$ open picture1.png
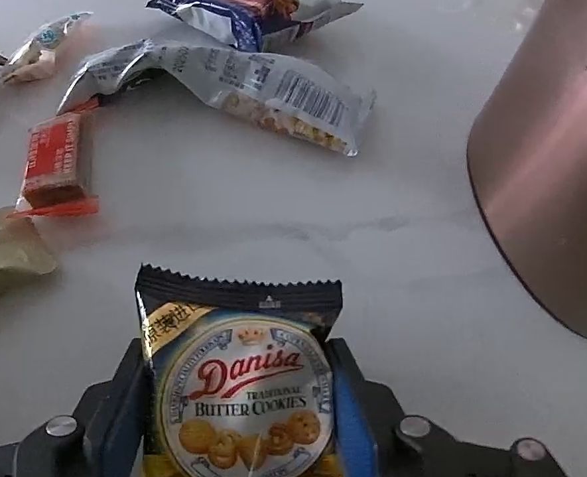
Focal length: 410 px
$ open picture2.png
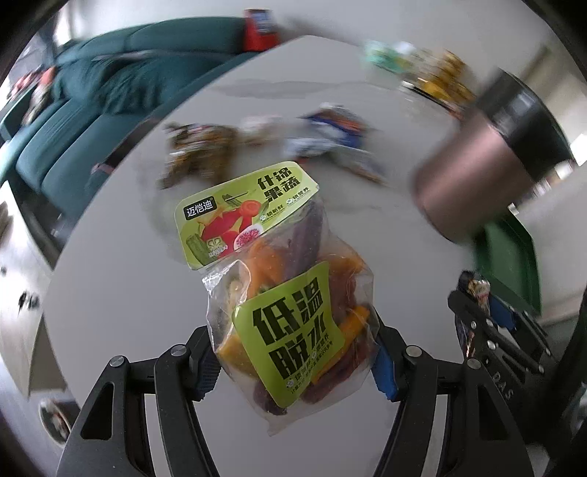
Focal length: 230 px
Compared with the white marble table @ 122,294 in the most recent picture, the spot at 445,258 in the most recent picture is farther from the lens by 98 mm.
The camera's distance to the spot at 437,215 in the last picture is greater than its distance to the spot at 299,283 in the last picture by 193 mm.
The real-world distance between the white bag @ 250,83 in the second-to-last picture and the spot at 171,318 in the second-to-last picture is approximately 103 mm.
